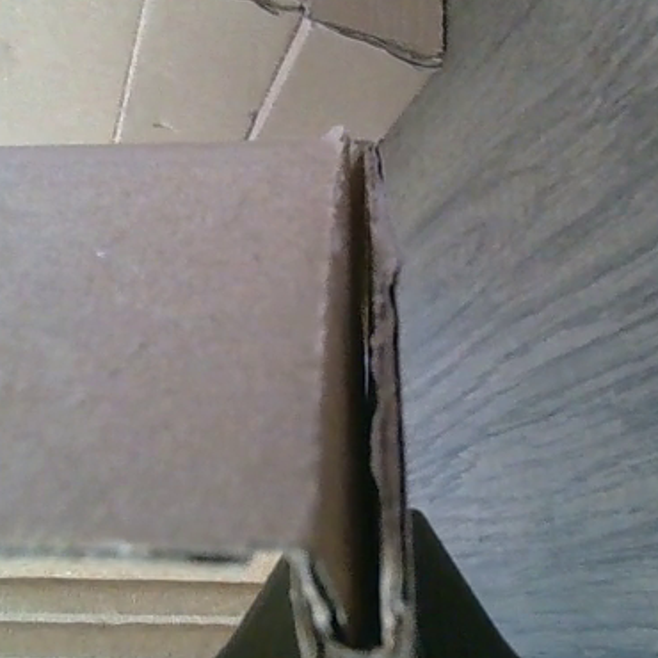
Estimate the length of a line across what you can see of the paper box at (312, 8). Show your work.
Real size ≈ 12.6 cm
Edge pixels: (144, 8), (441, 8)
Size in pixels = 441 - 144 = 297 px
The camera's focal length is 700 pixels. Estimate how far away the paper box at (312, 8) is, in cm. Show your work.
Depth = focal length * real size / size in pixels = 700 * 12.6 / 297 = 29.7 cm
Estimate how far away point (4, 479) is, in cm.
8.3
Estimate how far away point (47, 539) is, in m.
0.077
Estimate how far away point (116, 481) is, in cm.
8.2
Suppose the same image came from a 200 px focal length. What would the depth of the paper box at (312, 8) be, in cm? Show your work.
Depth = focal length * real size / size in pixels = 200 * 12.6 / 297 = 8.5 cm
